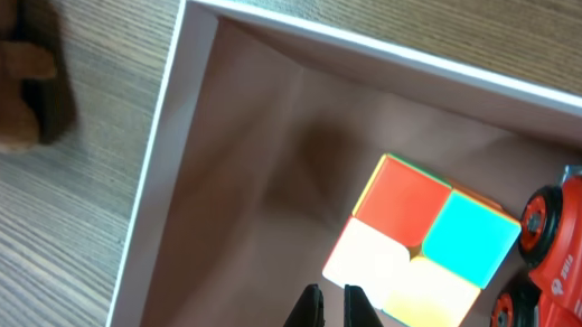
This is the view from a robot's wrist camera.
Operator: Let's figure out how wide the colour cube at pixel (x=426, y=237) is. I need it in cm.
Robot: I'd put it at 5 cm.
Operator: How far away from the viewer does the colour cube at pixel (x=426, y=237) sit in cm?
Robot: Looks like 12 cm.
